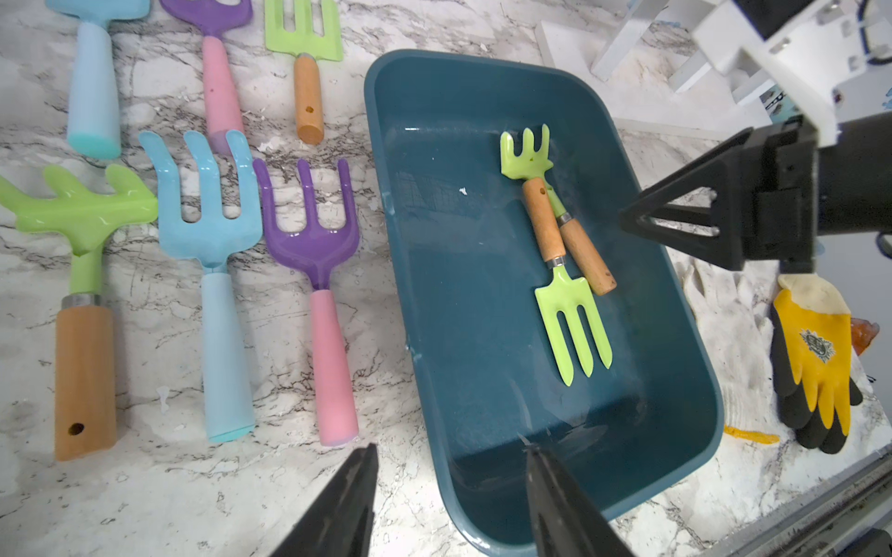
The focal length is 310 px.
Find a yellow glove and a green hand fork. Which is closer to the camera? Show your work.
Yellow glove: pixel (810, 310), depth ≈ 43.2 cm
Green hand fork: pixel (565, 294), depth ≈ 31.1 cm
Comparison: 31.1 < 43.2
Answer: green hand fork
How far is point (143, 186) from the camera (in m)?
0.217
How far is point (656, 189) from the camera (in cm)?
22.2
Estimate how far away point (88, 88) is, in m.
0.224
